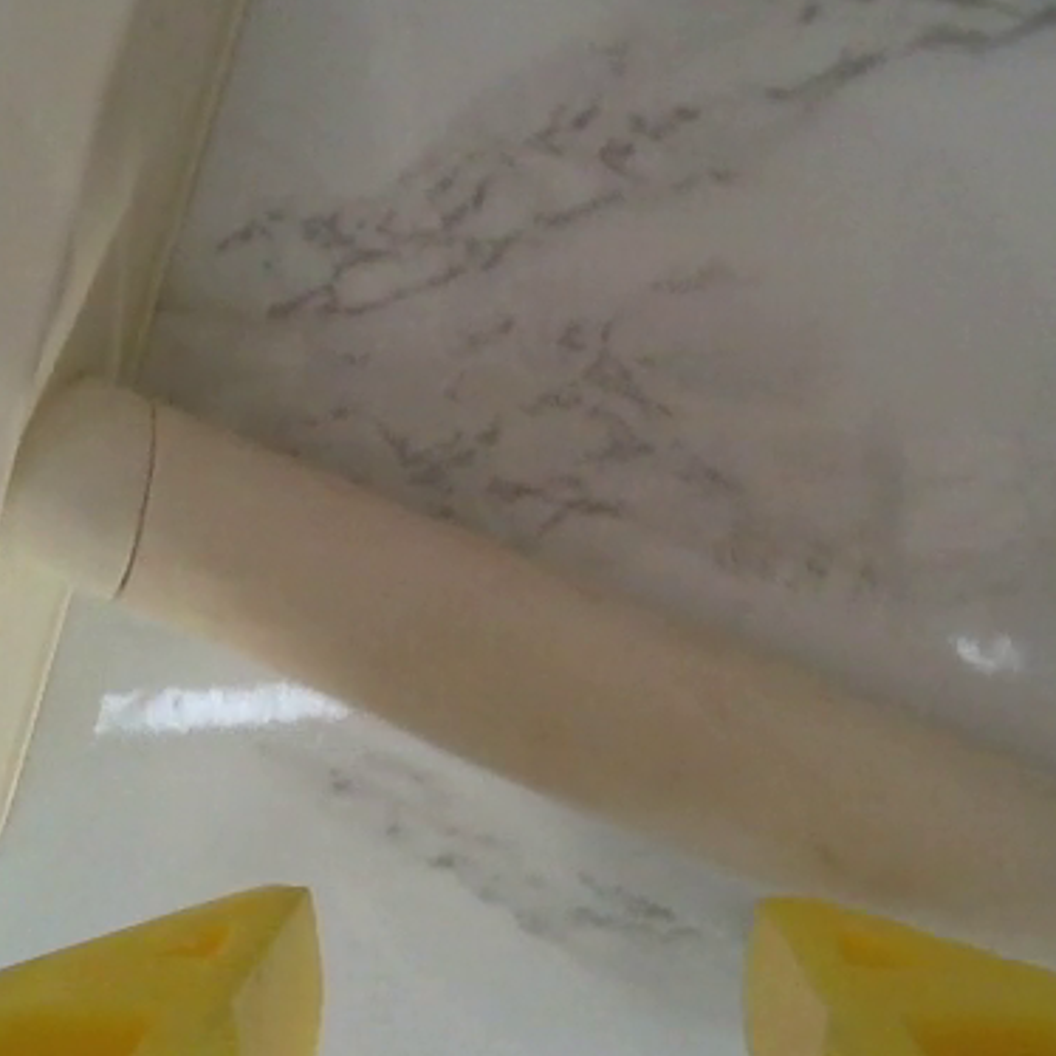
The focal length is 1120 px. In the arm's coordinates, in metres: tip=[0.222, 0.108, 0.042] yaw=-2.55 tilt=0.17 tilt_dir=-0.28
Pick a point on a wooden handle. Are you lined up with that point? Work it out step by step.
Wooden handle: at (650, 721)
Going straight down, the gripper lands at: (554, 838)
Offset right in the picture ≈ 0.009 m
Offset up in the picture ≈ 0.012 m
Picture right, in the arm's axes = (cos(yaw), sin(yaw)) = (cos(-2.55), sin(-2.55)) = (-0.830, -0.558)
Picture up, in the arm's axes = (-sin(yaw), cos(yaw)) = (0.558, -0.830)
Move = offset right × picture right + offset up × picture up = 0.009 × (-0.830, -0.558) + 0.012 × (0.558, -0.830) = (-0.001, -0.015) m
Goal = tip + move = (0.222, 0.108) + (-0.001, -0.015) = (0.221, 0.093) m
Length of the move = √((-0.001)² + (-0.015)²) = 0.015 m
Lined up (within 0.02 m)? 0.015 < 0.02, so yes
